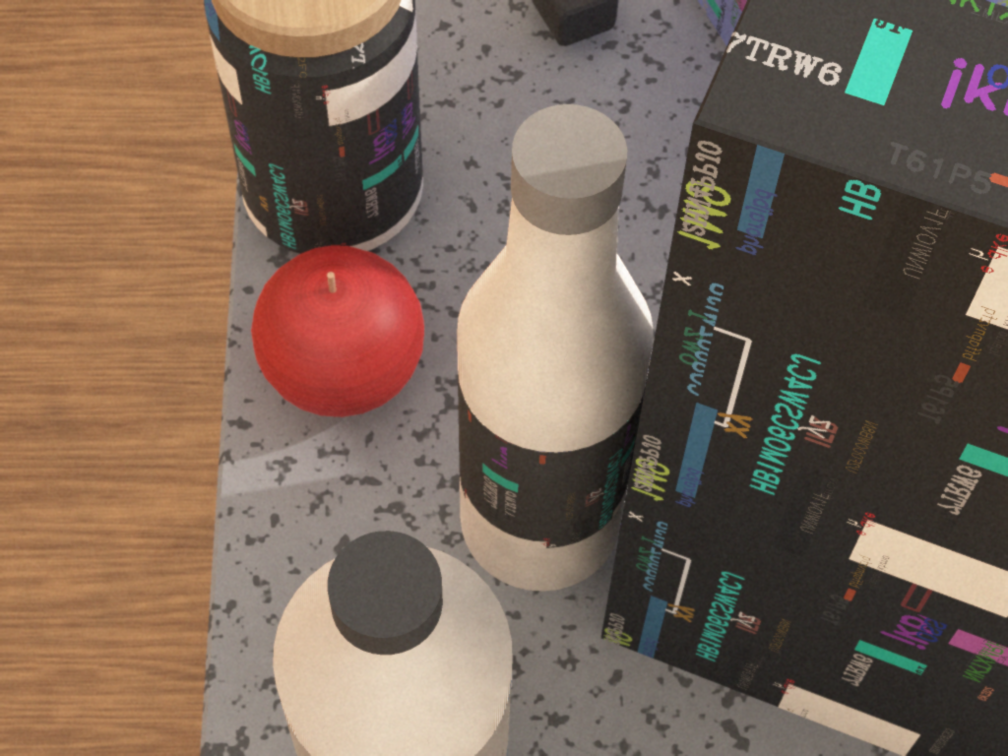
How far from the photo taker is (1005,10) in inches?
15.06

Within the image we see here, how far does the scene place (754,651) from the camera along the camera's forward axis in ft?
1.940

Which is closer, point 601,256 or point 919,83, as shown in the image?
point 919,83

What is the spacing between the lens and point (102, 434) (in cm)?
161.7

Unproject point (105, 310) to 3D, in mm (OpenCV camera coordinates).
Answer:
(-379, -64, 1680)

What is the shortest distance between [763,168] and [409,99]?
303 mm

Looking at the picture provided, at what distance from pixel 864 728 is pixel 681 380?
0.687ft

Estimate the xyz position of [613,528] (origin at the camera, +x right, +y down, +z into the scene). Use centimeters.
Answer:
(3.9, 5.4, 63.0)

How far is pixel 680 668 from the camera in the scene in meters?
0.632

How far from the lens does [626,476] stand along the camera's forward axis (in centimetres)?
60.1

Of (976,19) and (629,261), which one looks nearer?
(976,19)

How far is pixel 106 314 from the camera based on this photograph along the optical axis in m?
1.678

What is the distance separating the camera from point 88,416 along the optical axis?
5.333 feet

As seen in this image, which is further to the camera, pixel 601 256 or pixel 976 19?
pixel 601 256

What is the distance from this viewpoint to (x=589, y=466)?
0.560 m

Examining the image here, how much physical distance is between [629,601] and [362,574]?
0.524 feet

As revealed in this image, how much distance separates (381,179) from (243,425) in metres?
0.108

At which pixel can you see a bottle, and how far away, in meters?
(552, 362), 0.511 meters
